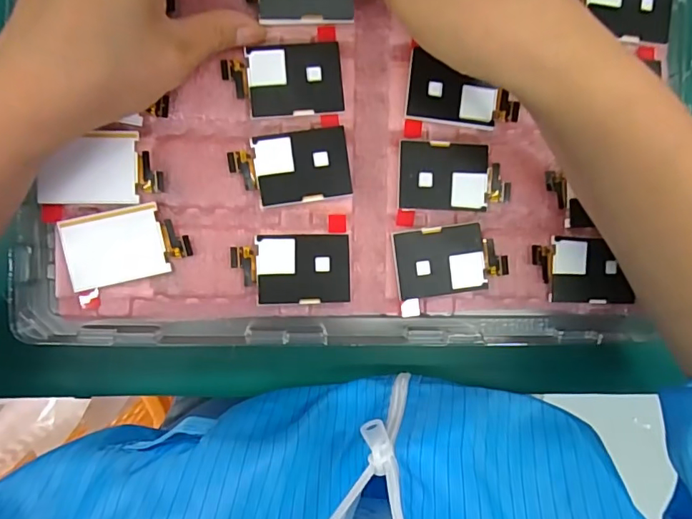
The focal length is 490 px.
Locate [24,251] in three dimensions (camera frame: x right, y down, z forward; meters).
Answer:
(-0.158, -0.004, 0.239)

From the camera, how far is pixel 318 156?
24.5 cm

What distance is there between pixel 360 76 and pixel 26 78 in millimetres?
148

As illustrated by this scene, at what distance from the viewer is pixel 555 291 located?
269 mm

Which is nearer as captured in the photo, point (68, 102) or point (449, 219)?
point (68, 102)

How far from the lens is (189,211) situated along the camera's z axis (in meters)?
0.245

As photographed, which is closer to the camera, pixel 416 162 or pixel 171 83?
pixel 171 83

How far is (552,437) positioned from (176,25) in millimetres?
244

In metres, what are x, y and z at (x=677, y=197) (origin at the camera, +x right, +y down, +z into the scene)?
(0.126, -0.024, 0.192)

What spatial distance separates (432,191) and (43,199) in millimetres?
189

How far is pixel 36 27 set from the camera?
173mm

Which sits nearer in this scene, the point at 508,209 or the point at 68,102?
the point at 68,102

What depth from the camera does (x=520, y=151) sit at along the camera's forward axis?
0.861 ft

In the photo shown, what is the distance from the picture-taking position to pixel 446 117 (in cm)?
25.3

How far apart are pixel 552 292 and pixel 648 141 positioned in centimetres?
10.1

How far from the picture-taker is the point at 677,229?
199mm

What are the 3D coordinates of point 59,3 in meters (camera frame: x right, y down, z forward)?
(-0.101, -0.090, 0.171)

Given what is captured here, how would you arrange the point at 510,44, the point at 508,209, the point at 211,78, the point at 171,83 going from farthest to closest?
the point at 508,209
the point at 211,78
the point at 171,83
the point at 510,44

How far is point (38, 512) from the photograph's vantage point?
7.60 inches

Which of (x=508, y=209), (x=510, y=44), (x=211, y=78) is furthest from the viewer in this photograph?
(x=508, y=209)

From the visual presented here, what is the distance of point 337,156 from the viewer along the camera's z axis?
24.6 centimetres

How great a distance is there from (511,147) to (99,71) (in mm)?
196

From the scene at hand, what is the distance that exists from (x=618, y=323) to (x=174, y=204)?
26.2 cm
